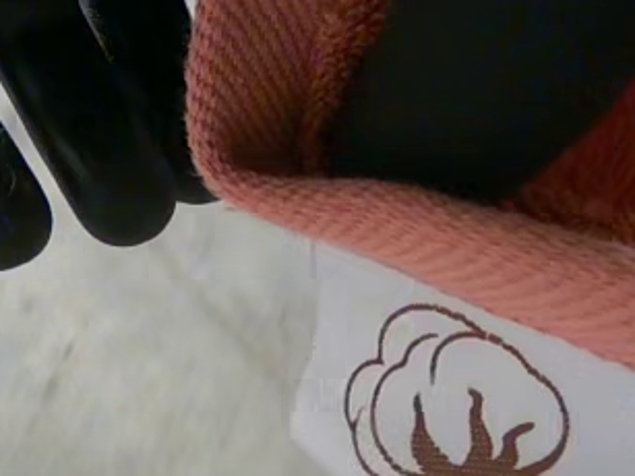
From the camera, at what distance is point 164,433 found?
0.696 meters

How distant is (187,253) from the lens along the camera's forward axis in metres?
0.768

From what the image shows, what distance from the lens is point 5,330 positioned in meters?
0.736

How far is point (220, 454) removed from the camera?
0.691 meters

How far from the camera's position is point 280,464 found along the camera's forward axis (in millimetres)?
693

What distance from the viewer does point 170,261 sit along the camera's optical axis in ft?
2.507

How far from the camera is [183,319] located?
29.13 inches

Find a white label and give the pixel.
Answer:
(485,474)

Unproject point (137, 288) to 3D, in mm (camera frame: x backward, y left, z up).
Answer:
(-753, 170, -48)

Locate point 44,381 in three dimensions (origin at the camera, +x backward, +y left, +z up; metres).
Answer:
(-0.715, 0.249, -0.131)

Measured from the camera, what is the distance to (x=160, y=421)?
70.0 cm

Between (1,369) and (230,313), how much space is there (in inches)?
8.62
